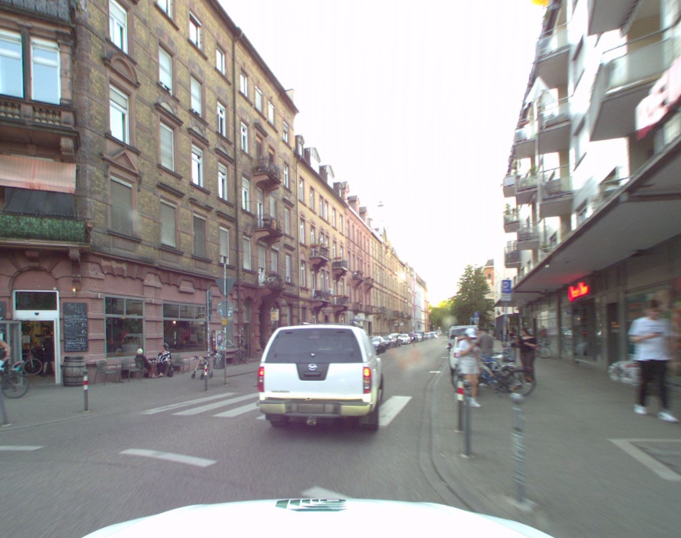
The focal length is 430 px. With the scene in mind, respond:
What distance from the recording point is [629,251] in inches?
488

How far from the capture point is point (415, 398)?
34.0 feet

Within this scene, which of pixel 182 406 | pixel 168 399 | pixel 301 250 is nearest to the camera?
pixel 182 406

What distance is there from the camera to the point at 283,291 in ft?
97.0

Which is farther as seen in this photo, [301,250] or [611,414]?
[301,250]

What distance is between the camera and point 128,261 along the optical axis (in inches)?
621

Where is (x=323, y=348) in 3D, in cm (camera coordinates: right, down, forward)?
(-34, 142, 762)

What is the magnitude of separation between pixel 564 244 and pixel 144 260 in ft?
46.5

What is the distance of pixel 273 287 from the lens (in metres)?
26.6

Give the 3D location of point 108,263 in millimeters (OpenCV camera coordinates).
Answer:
(-8303, -213, 14827)

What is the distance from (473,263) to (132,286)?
64.0 meters

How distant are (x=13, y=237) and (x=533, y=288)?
73.1ft

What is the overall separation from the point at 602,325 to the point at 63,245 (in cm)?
1787

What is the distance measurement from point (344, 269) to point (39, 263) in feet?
104

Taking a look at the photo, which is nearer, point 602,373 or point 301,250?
point 602,373

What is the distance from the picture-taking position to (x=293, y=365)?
20.3 ft

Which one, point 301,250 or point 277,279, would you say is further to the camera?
point 301,250

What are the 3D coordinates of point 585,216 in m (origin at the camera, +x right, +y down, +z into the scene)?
(4.82, -0.95, 9.26)

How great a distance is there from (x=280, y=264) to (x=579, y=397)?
22848mm

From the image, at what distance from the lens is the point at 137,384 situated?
13692mm

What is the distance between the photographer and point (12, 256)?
12980 mm

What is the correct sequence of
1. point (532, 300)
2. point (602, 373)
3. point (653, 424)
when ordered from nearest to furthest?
point (653, 424)
point (602, 373)
point (532, 300)

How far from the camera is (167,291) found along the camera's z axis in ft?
59.4
